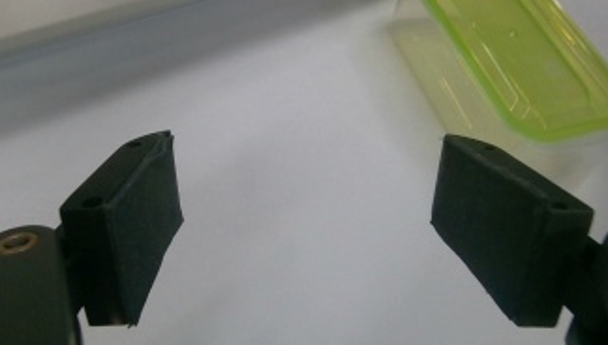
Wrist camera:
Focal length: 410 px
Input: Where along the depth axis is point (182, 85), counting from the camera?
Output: 22.5 centimeters
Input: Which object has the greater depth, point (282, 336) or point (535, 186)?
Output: point (282, 336)
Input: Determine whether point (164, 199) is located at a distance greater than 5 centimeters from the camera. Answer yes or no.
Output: yes
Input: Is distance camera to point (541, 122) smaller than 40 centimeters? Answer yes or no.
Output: yes
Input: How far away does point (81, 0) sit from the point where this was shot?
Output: 21.3 centimeters
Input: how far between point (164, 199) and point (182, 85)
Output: 14.4 centimeters
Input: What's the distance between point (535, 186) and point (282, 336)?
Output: 13.1 centimeters
